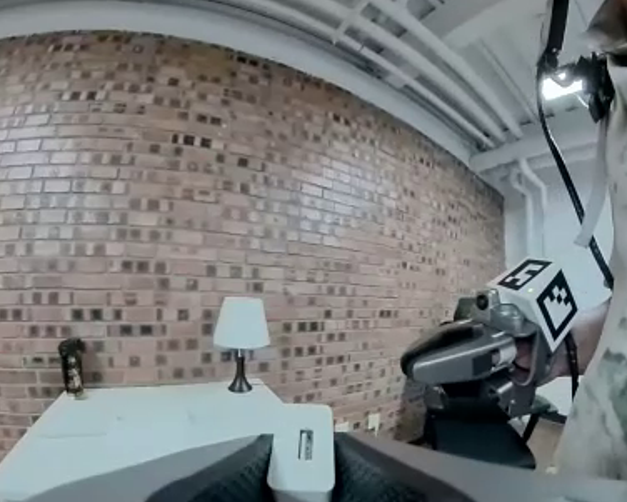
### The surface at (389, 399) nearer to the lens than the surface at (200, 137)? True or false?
False.

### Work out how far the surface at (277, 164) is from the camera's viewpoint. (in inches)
That's 44.9 in.

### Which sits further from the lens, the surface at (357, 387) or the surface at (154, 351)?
The surface at (357, 387) sits farther back.

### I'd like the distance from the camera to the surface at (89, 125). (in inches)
Approximately 31.0 in.

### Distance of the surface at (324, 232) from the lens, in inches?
Its depth is about 47.5 in.

